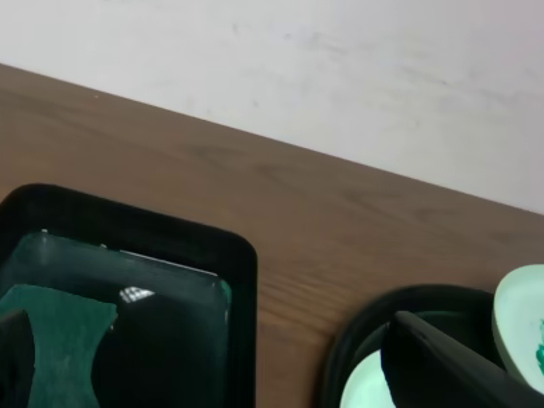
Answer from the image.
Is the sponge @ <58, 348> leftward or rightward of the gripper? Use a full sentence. With respect to the fingers, the sponge @ <58, 348> is located on the left.
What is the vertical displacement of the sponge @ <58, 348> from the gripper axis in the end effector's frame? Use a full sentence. According to the wrist camera, the sponge @ <58, 348> sits relative to the claw's center line at 11.4 centimeters down.
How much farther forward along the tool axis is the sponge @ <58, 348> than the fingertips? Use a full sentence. The gripper's remaining advance to be level with the sponge @ <58, 348> is 10.1 centimeters.
